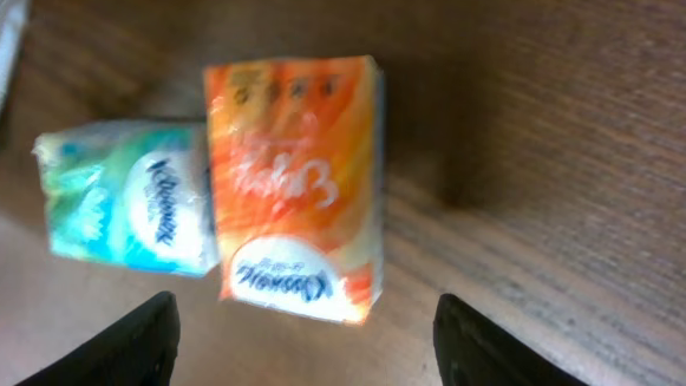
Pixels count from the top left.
Query: Relative to my fingertips, how far to the side is the orange packet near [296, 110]?
Result: 0.2 centimetres to the left.
Query: Does the TCP fall short of the orange packet after 1 centimetre along its heading? (yes/no)
Result: Yes.
